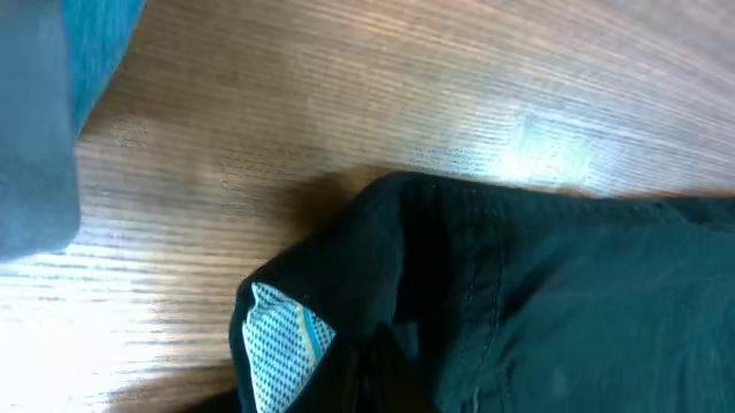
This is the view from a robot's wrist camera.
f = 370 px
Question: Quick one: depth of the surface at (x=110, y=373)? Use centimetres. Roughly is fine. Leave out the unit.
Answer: 10

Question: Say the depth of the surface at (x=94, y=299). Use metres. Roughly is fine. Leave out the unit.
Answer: 0.10

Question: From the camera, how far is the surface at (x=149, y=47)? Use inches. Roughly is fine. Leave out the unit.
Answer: 4

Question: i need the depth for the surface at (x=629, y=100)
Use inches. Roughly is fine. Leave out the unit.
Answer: 7

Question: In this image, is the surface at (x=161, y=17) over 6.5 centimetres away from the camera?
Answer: yep

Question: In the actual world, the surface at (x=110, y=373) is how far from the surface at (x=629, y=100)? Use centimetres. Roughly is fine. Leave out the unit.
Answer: 22

